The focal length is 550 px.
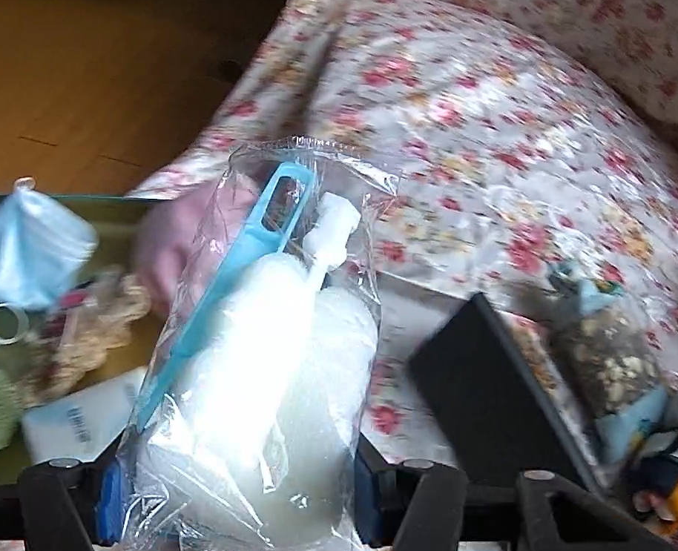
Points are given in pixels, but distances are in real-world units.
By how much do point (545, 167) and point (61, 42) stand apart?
1.215 m

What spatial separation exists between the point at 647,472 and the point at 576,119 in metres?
0.393

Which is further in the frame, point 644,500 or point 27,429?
point 644,500

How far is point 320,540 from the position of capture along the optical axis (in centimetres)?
11.8

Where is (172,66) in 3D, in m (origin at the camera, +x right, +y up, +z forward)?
(-0.362, 0.481, 1.156)

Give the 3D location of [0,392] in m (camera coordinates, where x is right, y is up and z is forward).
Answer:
(-0.177, -0.061, 0.248)

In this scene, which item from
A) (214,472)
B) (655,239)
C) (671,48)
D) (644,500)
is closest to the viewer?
(214,472)

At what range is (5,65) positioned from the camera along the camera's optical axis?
1.098 metres

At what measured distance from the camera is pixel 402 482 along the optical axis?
4.20 inches

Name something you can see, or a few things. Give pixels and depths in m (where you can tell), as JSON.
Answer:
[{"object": "black box", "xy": [486, 390], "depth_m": 0.280}, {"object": "clear plastic bag", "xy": [256, 360]}, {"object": "white tissue pack", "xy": [78, 423], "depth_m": 0.256}, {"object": "floral sofa cover", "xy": [501, 86], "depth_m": 0.538}]

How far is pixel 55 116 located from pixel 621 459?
3.702 feet

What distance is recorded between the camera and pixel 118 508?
0.337 ft

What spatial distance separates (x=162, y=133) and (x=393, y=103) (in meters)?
0.671

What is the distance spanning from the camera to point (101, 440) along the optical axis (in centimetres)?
25.3

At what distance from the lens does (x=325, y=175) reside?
20.9 cm

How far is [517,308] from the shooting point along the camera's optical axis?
1.215 feet

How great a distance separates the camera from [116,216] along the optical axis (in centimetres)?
35.6

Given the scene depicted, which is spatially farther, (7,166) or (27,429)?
(7,166)
